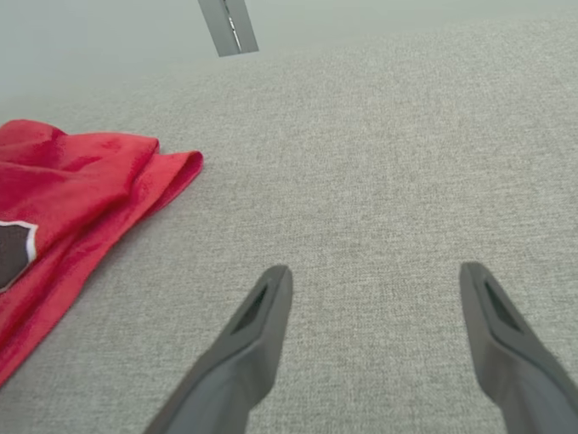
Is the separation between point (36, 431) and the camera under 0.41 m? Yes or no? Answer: yes
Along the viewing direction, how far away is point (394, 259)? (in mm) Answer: about 177 mm
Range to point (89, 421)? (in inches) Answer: about 6.5 in
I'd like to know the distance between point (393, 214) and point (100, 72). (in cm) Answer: about 79.4 cm
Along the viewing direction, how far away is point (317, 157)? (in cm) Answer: about 24.2 cm
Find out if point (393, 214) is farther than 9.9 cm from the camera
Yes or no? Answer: yes
